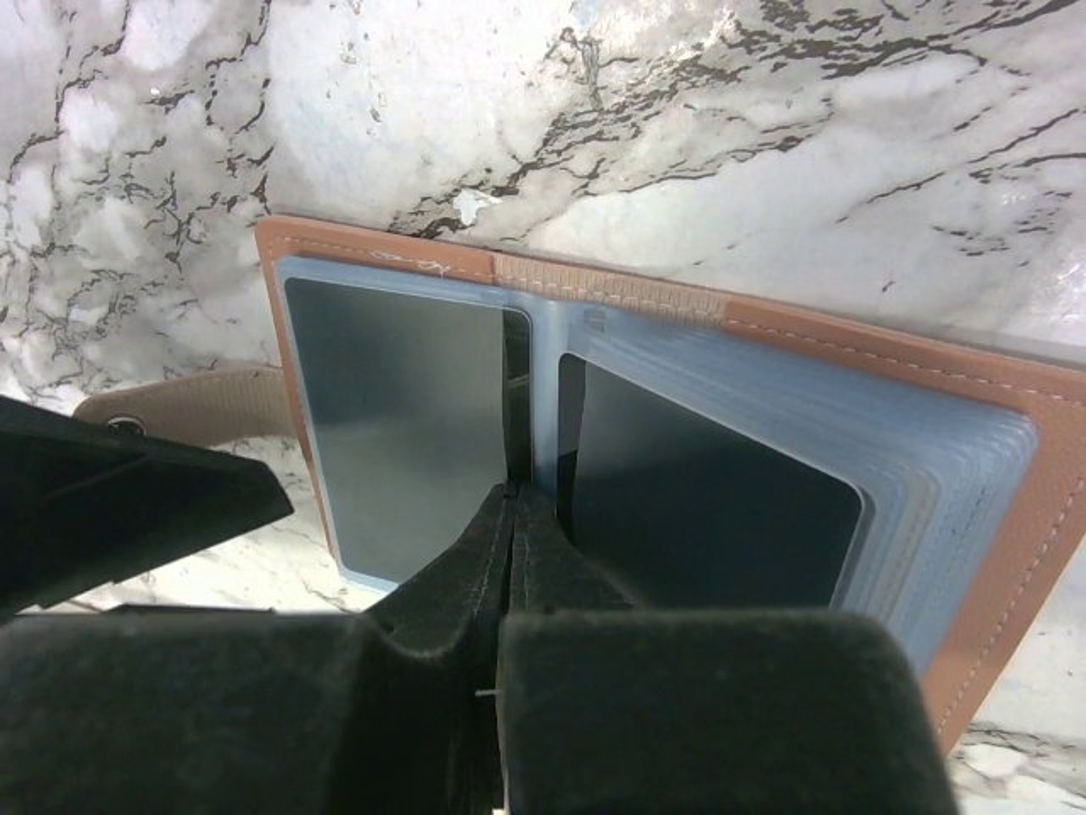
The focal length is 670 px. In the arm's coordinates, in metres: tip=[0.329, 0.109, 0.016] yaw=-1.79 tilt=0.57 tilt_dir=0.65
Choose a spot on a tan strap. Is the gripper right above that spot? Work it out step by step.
Tan strap: at (209, 408)
Where the gripper would land: (531, 488)
Gap right in the image ≈ -0.087 m
Gap up in the image ≈ 0.008 m
Image right, in the arm's axes = (cos(yaw), sin(yaw)) = (cos(-1.79), sin(-1.79)) = (-0.217, -0.976)
Image up, in the arm's axes = (-sin(yaw), cos(yaw)) = (0.976, -0.217)
Move = gap right × image right + gap up × image up = -0.087 × (-0.217, -0.976) + 0.008 × (0.976, -0.217) = (0.027, 0.083) m
New position = tip + move = (0.329, 0.109) + (0.027, 0.083) = (0.356, 0.192) m
Length of the move = √(0.027² + 0.083²) = 0.087 m
Lined up (within 0.02 m)? 0.087 ≥ 0.02, so no
